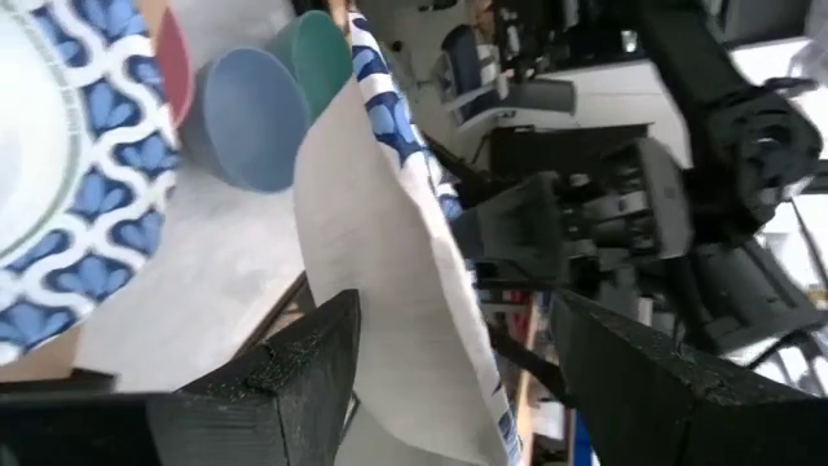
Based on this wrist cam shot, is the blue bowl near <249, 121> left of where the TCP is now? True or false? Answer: True
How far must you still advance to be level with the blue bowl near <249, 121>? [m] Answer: Roughly 0.388 m.
